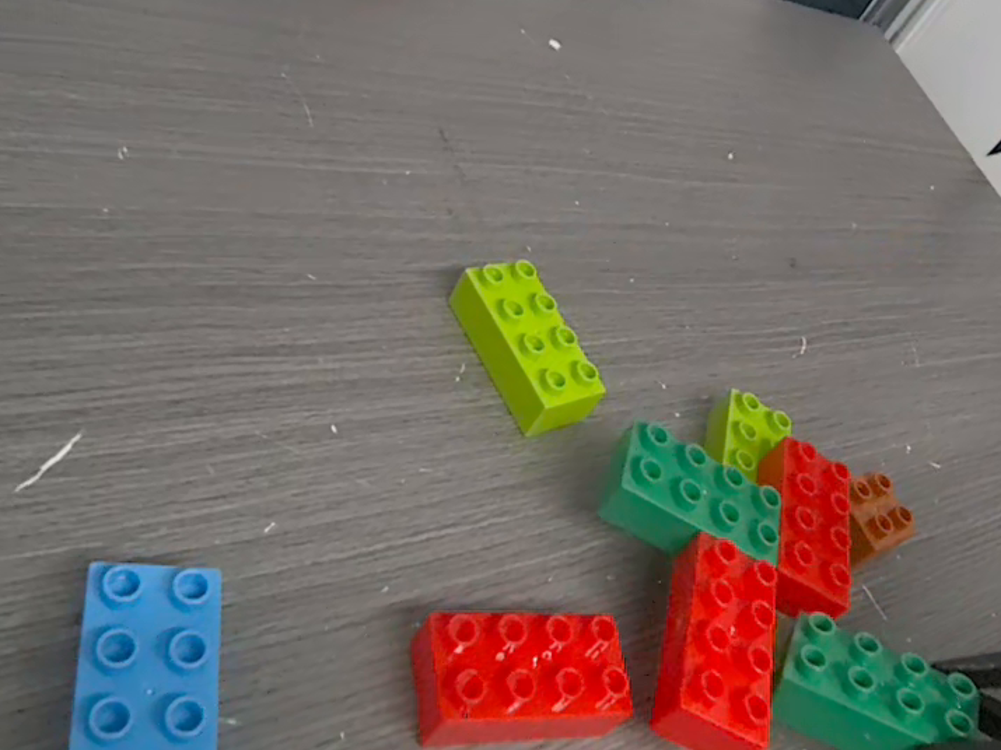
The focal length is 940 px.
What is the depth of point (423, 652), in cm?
27.7
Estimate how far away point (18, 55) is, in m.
0.343
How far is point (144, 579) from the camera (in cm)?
23.6
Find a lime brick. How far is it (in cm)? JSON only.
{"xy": [514, 325], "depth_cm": 35.9}
